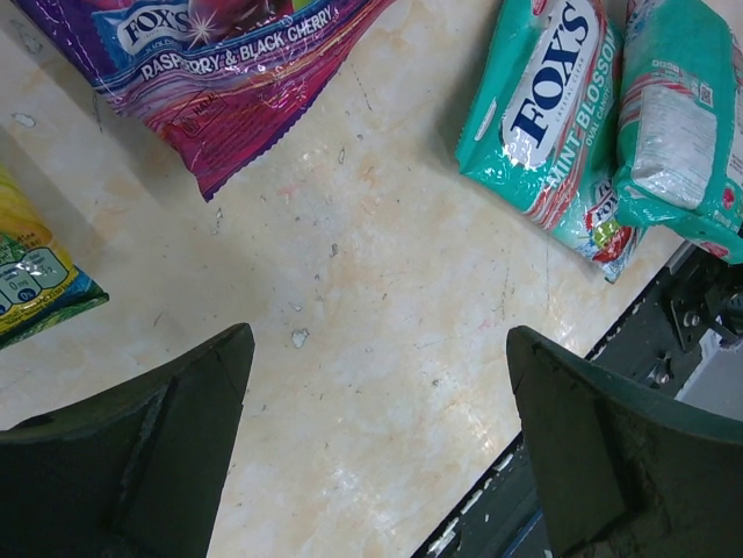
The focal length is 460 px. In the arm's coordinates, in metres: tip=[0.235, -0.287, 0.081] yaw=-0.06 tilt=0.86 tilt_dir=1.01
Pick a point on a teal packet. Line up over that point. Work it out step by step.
Teal packet: pixel (538, 142)
Where the gripper would land: (309, 303)
Offset right in the picture: about 0.118 m
Offset up in the picture: about 0.076 m
Picture right, in the arm's axes = (cos(yaw), sin(yaw)) = (cos(-0.06), sin(-0.06)) = (0.998, -0.060)
Picture up, in the arm's axes = (-sin(yaw), cos(yaw)) = (0.060, 0.998)
Move = offset right * picture right + offset up * picture up = 0.118 * (0.998, -0.060) + 0.076 * (0.060, 0.998) = (0.122, 0.069) m
New position = tip + move = (0.235, -0.287) + (0.122, 0.069) = (0.357, -0.218) m
Distance to move = sqrt(0.122^2 + 0.069^2) = 0.140 m
Lined up to begin with (within 0.02 m)? 0.140 >= 0.02, so no
